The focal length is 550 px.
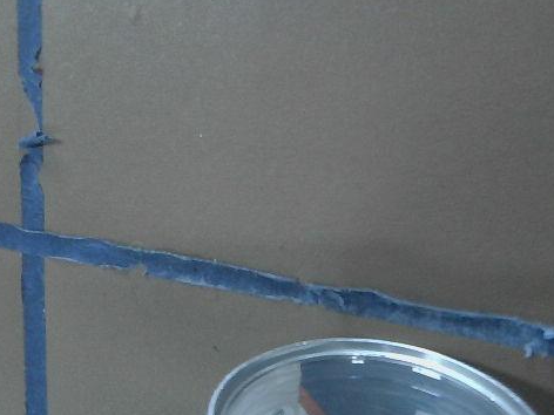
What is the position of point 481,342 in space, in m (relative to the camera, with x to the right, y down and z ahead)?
(0.058, 0.038, 0.152)

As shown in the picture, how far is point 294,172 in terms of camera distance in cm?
16.3

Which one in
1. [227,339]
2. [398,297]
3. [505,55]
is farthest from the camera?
[227,339]

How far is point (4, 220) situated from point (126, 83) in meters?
0.073

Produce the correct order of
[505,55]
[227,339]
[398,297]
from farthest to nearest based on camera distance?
[227,339] → [398,297] → [505,55]

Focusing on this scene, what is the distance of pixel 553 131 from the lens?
137 mm

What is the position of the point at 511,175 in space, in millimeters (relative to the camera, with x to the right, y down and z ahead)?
(62, -9, 142)

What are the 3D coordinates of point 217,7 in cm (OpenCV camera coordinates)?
(-1.8, -6.0, 16.2)

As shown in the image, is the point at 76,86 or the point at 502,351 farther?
the point at 76,86

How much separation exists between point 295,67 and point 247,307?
3.01 inches

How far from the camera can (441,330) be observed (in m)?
0.155

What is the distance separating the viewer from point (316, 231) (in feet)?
0.536

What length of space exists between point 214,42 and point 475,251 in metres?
0.098

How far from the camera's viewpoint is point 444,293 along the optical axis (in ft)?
0.503

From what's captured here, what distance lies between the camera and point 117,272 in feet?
0.628

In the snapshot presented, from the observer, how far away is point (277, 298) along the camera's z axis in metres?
0.171

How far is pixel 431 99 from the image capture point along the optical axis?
0.146 meters

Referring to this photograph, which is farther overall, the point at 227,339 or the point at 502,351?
the point at 227,339

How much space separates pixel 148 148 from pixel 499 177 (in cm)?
10.8

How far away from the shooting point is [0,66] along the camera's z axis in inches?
7.63

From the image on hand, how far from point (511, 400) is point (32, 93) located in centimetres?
17.9

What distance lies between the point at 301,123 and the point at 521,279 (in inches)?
2.96

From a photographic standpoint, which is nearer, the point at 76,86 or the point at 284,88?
the point at 284,88
